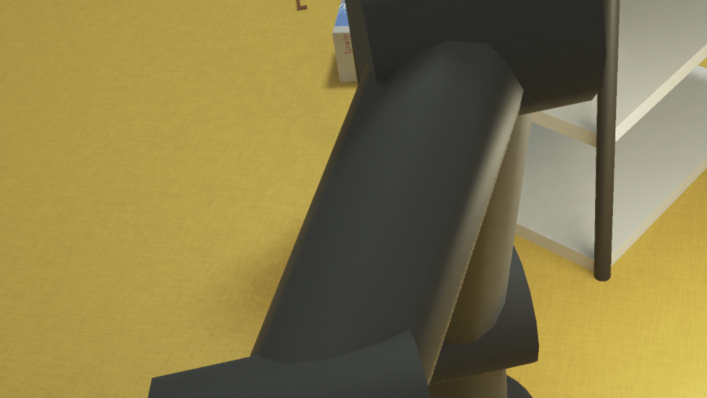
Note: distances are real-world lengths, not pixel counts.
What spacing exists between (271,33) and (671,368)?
72.4 centimetres

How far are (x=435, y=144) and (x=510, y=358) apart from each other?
0.37m

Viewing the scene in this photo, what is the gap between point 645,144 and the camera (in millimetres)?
1162

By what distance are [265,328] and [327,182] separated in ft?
0.22

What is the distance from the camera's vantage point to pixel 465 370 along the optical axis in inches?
31.10

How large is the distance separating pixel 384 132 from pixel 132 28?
43.84 inches

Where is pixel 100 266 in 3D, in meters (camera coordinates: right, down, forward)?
(-0.261, 0.070, 1.148)

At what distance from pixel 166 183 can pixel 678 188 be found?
0.55m

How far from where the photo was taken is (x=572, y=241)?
3.497 feet

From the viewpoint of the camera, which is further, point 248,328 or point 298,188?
point 298,188

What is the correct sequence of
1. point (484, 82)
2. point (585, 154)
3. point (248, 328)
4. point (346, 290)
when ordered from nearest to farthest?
1. point (346, 290)
2. point (484, 82)
3. point (248, 328)
4. point (585, 154)

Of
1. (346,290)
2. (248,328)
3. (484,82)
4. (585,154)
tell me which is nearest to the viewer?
(346,290)

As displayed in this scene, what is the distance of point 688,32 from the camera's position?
1043 millimetres

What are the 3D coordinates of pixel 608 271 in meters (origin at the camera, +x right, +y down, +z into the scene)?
(0.238, 0.067, 1.035)

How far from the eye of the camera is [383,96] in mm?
470

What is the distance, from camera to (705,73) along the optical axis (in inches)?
48.91

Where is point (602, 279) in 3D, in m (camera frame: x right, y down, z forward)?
(0.233, 0.076, 1.041)

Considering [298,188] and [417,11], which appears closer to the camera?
[417,11]

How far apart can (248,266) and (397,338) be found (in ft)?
2.32

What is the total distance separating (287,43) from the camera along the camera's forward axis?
56.24 inches

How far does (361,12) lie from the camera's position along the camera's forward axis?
0.48 meters

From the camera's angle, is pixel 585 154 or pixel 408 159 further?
pixel 585 154

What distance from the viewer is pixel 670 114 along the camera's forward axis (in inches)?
46.99
